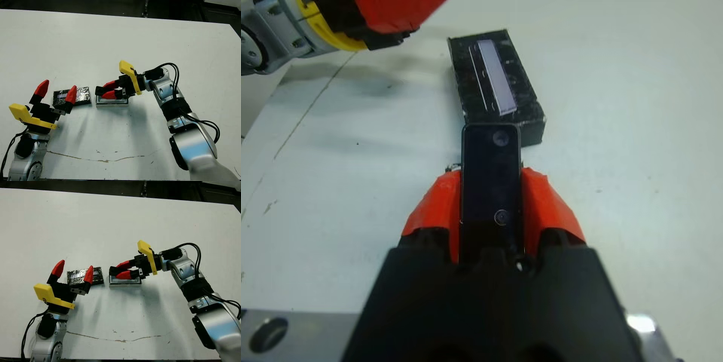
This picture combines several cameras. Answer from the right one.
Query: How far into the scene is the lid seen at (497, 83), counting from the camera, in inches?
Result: Around 6.6 inches.
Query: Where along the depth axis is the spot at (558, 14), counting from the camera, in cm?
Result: Around 24.2 centimeters.
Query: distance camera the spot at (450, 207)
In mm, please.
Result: Around 87 millimeters.
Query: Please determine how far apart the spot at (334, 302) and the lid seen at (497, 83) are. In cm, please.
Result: Around 17.8 centimeters.
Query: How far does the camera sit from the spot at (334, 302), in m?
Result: Around 0.129 meters.
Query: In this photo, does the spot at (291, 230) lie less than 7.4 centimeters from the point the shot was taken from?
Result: No.
